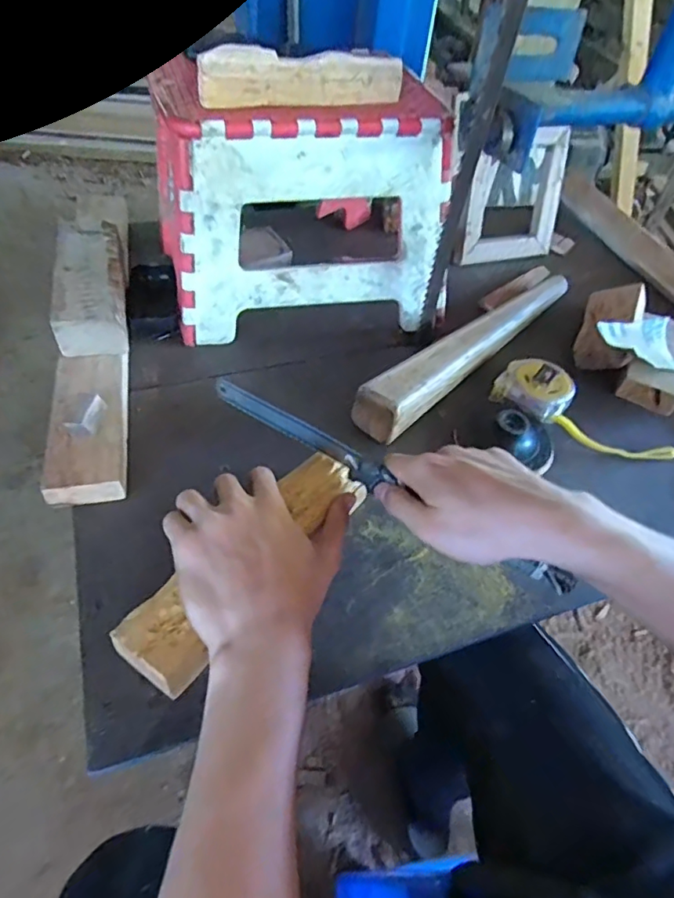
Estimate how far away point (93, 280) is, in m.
0.533
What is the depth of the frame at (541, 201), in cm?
70.4
